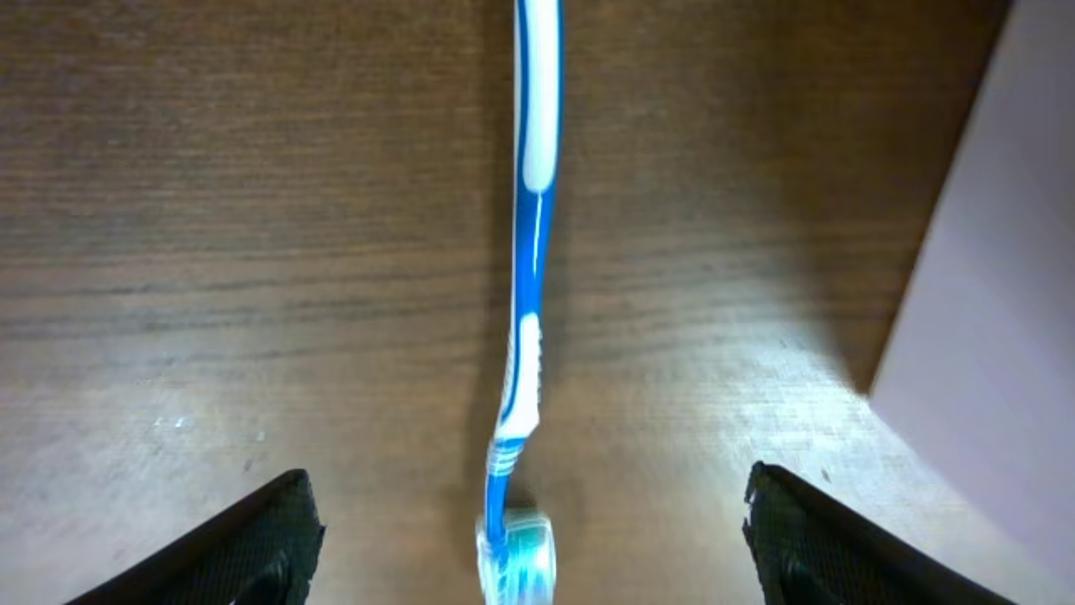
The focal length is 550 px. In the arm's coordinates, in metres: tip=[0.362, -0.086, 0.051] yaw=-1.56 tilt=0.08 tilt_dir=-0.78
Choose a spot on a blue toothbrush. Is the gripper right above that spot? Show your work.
Blue toothbrush: at (516, 547)
Where the gripper would land: (525, 358)
Error right in the image ≈ -0.002 m
Error up in the image ≈ -0.067 m
Image right, in the arm's axes = (cos(yaw), sin(yaw)) = (cos(-1.56), sin(-1.56)) = (0.011, -1.000)
Image up, in the arm's axes = (-sin(yaw), cos(yaw)) = (1.000, 0.011)
Move = error right × image right + error up × image up = -0.002 × (0.011, -1.000) + (-0.067) × (1.000, 0.011) = (-0.067, 0.001) m
Target = tip + move = (0.362, -0.086) + (-0.067, 0.001) = (0.295, -0.085) m
Distance to move = √((-0.067)² + 0.001²) = 0.067 m
Lined up (within 0.02 m)? 0.067 ≥ 0.02, so no
